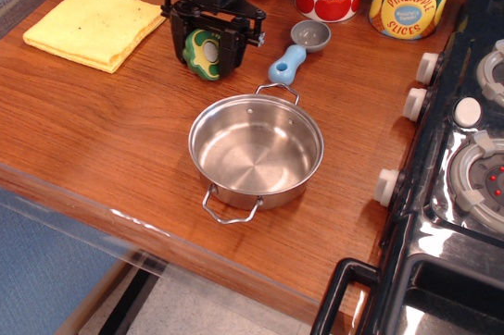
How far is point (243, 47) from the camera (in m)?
0.502
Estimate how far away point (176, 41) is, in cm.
51.0
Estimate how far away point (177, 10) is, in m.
0.495
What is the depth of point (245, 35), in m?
0.476
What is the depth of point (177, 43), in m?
0.511
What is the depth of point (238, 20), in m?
0.474
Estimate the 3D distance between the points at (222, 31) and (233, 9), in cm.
2.1
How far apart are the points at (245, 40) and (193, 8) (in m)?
0.061
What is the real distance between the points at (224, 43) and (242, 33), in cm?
1.7
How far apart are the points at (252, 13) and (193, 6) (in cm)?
6.9
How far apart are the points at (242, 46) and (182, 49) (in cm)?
5.9
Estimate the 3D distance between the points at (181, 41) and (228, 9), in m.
0.061
